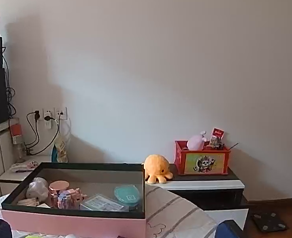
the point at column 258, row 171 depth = 1.7 meters.
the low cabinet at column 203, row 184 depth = 1.4 meters.
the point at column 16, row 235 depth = 0.4 meters.
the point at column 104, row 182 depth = 0.6 meters.
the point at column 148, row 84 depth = 1.6 meters.
